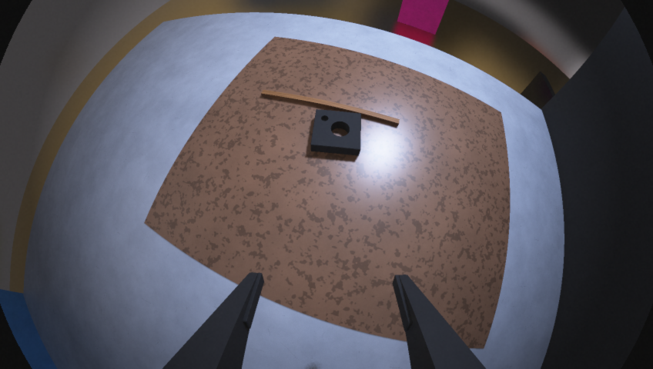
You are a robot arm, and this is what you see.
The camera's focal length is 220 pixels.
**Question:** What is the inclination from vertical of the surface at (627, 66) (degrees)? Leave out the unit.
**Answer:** 0

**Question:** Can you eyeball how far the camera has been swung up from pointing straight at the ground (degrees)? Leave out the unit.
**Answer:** 22

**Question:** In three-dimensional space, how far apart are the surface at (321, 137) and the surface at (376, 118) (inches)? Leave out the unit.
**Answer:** 3.6

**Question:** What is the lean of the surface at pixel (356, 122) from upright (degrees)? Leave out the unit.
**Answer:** 90

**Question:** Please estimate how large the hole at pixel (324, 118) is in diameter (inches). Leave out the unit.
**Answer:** 0.4

